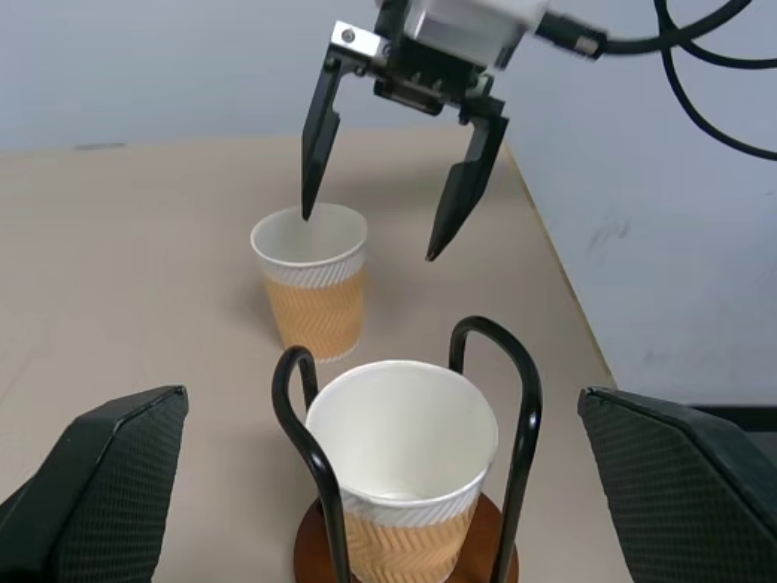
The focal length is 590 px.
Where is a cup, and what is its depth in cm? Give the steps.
Pixel: (318, 321)
Edges: (264, 283), (363, 283)
Size in the image = 363 - 264 = 99 px
Real size ~ 5.8 cm
Depth = focal length * real size / size in the image = 590 * 5.8 / 99 = 34.6 cm
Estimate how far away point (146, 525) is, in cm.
8.3
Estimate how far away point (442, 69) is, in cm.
25.7
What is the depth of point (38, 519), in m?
0.062
